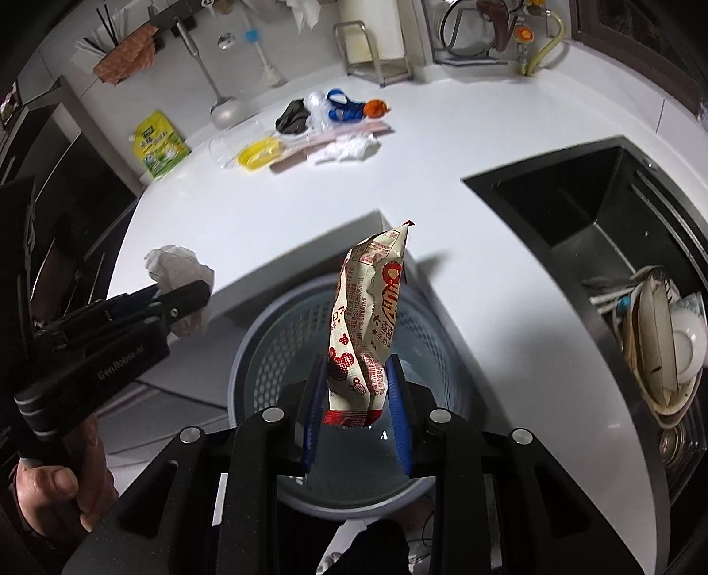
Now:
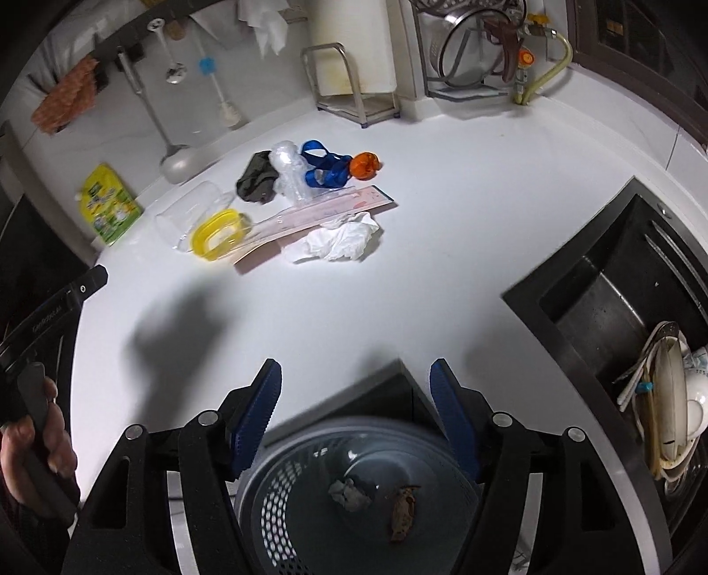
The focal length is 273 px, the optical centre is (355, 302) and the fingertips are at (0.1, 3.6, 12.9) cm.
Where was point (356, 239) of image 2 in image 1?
[359, 145]
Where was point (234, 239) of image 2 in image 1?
[272, 155]
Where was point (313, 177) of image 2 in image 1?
[335, 114]
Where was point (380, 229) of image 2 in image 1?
[378, 143]
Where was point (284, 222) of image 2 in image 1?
[310, 140]
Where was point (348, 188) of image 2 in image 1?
[361, 122]
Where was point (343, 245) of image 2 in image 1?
[350, 150]
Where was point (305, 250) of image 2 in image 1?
[323, 154]
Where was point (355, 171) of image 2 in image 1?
[367, 111]
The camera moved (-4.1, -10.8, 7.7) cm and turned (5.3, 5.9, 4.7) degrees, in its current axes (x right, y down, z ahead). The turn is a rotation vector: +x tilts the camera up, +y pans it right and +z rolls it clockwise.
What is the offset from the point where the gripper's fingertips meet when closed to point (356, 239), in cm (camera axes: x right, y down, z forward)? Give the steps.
Match in image 1: (359, 145)
Lens distortion: too large to triangulate
Estimated depth: about 23.4 cm
Right of the camera = (x - centre x) * depth / focal length = (356 - 355) * 23.4 / 273 = 0.1 cm
Down from the camera = (y - centre y) * depth / focal length = (239 - 302) * 23.4 / 273 = -5.4 cm
Offset = (right, down, depth) - fingertips = (0.1, -5.4, 23.4) - (0.1, 3.6, 12.9) = (0.0, -9.0, 10.5) cm
Between the fingers? no
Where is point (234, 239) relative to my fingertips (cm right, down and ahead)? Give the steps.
Match in image 1: (272, 155)
Lens distortion: too large to triangulate
Estimated depth: about 28.7 cm
Right of the camera: about -13.9 cm
Down from the camera: about -7.2 cm
Offset = (right, down, depth) - fingertips = (-13.9, -7.2, 28.7) - (0.1, 3.6, 12.9) = (-14.0, -10.8, 15.8) cm
Between the fingers? no
